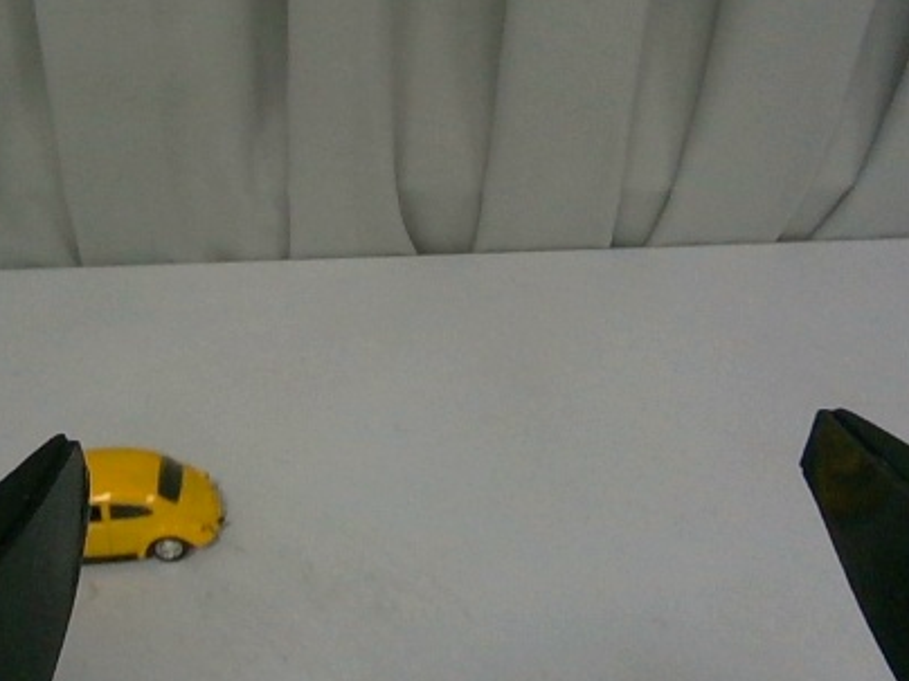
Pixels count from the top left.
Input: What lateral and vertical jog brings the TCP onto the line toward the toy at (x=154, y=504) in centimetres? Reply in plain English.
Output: Move the gripper 8.5 cm left and 21.3 cm down.
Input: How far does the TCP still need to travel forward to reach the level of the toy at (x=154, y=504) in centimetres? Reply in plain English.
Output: 19.3 cm more.
